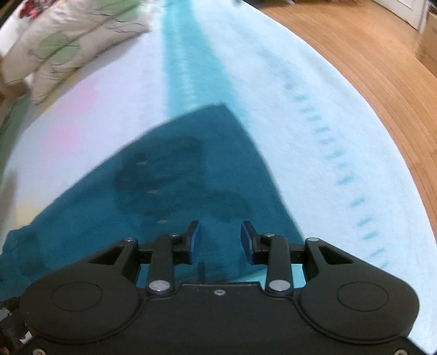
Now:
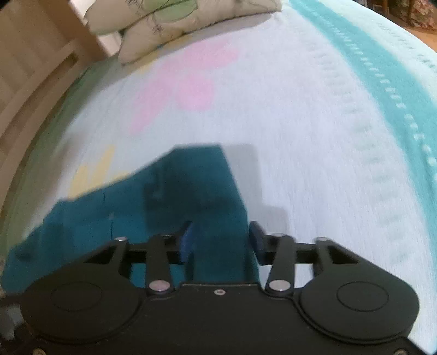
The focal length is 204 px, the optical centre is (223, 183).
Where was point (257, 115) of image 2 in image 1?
[94, 153]
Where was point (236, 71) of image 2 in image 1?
[94, 113]
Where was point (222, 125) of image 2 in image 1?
[79, 164]
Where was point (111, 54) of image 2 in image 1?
[32, 85]
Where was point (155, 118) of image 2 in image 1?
[52, 161]
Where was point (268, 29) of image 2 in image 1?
[131, 55]
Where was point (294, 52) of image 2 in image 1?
[134, 83]
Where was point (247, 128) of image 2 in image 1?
[89, 165]
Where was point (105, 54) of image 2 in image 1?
[27, 87]
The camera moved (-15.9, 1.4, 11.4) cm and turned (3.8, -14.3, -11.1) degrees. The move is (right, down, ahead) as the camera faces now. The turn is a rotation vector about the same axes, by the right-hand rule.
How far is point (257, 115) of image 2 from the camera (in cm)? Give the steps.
In image 1: (94, 153)
Lens distortion: too large to triangulate
Depth by eye ≈ 21.2 cm
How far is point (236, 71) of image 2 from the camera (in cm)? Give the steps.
In image 1: (94, 113)
Lens distortion: too large to triangulate
Depth by eye ≈ 27.8 cm
